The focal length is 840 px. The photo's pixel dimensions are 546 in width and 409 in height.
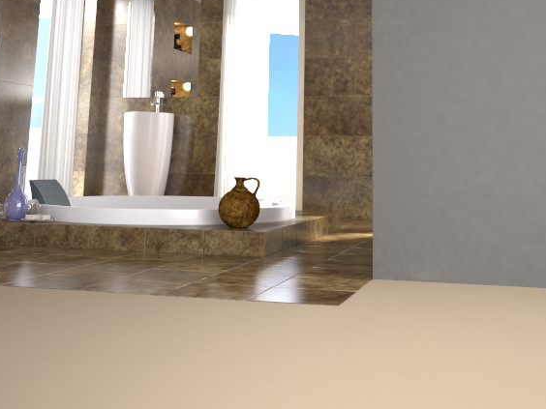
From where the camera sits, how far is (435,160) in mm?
3686

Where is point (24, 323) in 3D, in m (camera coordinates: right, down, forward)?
(-0.74, 0.34, 2.71)

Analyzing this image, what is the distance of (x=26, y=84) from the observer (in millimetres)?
7064

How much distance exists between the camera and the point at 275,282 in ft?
11.9

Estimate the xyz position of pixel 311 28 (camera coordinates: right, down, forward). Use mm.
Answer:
(353, -1602, 7702)

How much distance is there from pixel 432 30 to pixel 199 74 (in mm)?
4615

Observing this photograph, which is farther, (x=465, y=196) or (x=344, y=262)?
(x=344, y=262)

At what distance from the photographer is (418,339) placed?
8.35 ft

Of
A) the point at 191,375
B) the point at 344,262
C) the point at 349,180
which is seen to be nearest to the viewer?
the point at 191,375

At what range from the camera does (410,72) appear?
3.69 metres

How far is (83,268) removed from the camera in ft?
13.1

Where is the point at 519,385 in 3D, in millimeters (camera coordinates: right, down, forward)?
(559, 394, 2062)

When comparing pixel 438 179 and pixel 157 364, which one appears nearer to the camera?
pixel 157 364

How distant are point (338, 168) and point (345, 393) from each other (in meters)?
5.77

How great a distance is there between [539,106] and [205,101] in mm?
4841

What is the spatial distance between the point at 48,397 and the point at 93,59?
21.6 feet

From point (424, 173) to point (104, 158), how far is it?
17.0 ft

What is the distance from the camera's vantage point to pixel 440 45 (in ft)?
12.0

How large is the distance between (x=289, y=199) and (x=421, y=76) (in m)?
6.85

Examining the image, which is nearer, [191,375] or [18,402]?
[18,402]

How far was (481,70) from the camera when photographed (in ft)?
11.8

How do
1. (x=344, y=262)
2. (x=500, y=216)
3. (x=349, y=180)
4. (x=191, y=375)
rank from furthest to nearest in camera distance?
(x=349, y=180) > (x=344, y=262) > (x=500, y=216) > (x=191, y=375)

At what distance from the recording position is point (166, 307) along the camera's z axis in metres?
3.01
